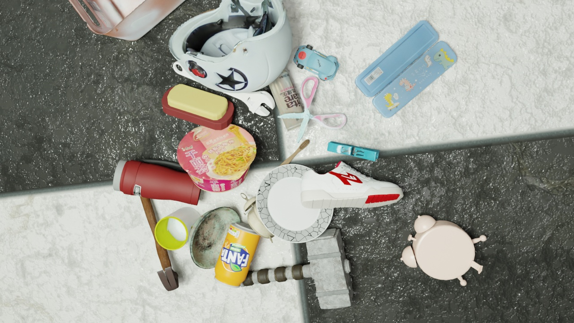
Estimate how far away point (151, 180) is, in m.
0.97
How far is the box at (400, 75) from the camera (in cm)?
93.4
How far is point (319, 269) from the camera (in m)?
0.98
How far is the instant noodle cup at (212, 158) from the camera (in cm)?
95.9
